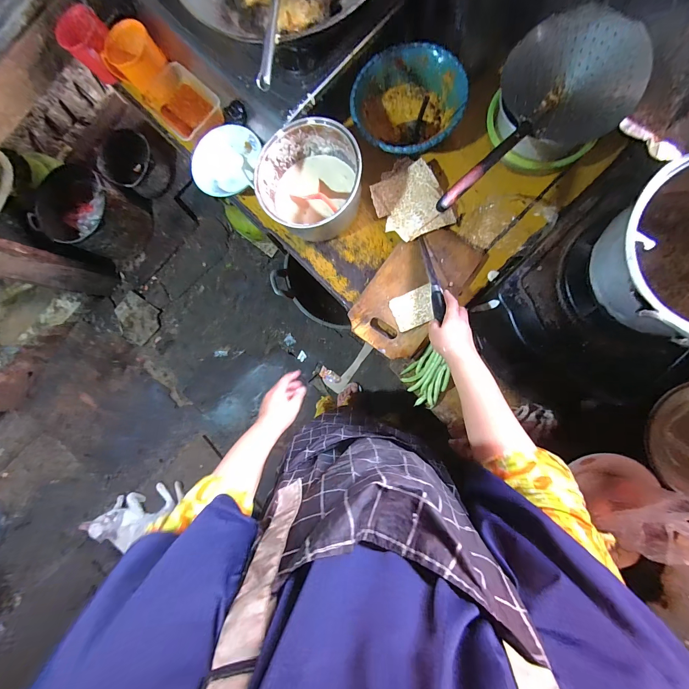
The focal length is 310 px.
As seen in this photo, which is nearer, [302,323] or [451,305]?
[451,305]

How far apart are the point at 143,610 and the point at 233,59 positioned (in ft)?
2.824

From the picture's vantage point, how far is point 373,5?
1.876ft

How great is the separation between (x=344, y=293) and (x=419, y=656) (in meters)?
0.568

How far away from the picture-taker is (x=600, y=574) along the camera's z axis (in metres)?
0.245

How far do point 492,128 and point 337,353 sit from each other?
0.894 m

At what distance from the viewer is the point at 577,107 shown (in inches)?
21.84

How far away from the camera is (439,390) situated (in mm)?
629

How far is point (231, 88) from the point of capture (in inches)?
26.03

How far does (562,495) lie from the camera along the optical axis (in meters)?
0.339

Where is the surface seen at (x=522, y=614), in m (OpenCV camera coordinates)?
(0.127, 0.192, 0.219)

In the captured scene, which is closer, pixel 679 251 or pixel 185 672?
pixel 185 672

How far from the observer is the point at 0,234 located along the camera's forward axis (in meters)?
1.251

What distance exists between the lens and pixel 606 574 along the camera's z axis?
24.6cm

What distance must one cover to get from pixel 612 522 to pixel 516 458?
295mm

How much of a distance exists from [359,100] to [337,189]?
171mm

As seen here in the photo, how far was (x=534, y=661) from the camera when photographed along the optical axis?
0.183 metres

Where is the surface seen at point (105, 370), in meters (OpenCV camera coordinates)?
(-1.123, 0.120, 1.489)

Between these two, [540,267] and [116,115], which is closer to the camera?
[540,267]

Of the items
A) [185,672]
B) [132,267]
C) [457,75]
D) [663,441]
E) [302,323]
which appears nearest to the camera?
[185,672]

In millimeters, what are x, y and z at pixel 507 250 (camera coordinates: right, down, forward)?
(322, -185, 617)

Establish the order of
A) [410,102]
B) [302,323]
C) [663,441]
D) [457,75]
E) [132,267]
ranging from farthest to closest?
[132,267] → [302,323] → [410,102] → [457,75] → [663,441]

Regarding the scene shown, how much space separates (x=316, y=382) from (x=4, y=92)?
120.2 cm
